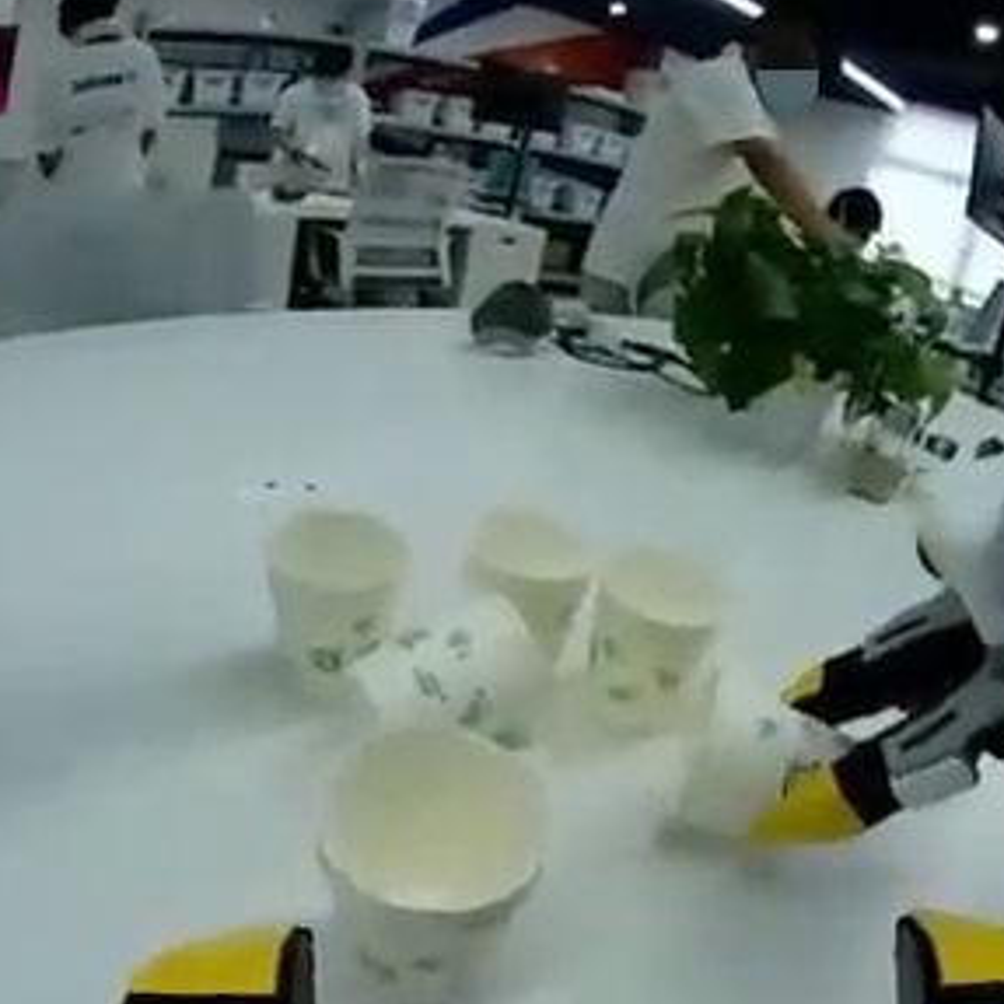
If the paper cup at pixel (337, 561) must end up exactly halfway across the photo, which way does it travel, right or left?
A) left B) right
B)
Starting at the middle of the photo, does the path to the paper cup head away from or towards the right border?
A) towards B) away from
B)
